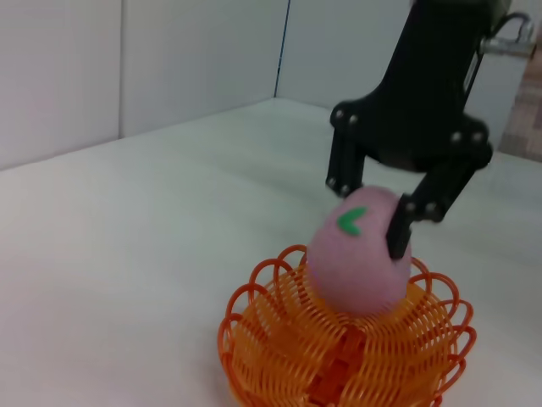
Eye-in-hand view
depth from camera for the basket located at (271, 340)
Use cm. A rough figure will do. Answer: 29 cm.
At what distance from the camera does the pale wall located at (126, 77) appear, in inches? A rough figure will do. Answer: 23 in.
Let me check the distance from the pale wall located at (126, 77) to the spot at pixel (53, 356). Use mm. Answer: 377 mm.
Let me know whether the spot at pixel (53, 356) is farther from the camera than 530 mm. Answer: No.
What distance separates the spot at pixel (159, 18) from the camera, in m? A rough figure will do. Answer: 0.59 m.
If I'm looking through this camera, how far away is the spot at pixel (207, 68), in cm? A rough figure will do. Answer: 70 cm.
